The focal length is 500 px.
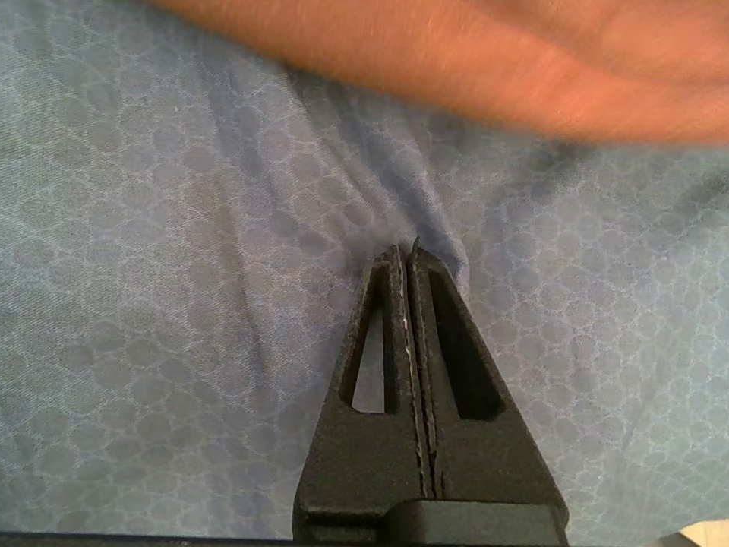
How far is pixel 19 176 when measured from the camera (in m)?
0.104

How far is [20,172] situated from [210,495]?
8.5cm

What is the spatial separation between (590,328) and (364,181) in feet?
0.237

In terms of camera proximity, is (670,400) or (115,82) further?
(670,400)

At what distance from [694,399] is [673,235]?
48 mm

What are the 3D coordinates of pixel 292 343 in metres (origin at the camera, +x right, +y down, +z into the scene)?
(-0.017, 0.017, 0.119)

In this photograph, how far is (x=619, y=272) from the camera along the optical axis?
0.135m

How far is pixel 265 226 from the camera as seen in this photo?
0.375 ft

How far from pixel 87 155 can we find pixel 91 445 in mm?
65

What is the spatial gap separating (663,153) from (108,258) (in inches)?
5.77

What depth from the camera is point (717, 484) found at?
0.151m

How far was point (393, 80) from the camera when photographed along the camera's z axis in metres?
0.114

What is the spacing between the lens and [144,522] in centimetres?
11.6

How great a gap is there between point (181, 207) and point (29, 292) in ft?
0.120

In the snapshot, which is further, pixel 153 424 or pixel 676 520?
pixel 676 520

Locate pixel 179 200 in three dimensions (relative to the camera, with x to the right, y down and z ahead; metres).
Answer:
(-0.042, -0.016, 0.111)

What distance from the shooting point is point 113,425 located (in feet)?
0.365

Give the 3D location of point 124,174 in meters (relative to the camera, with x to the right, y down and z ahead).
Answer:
(-0.053, -0.022, 0.109)

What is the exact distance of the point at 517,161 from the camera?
13.0cm

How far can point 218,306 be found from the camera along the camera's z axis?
0.115 meters
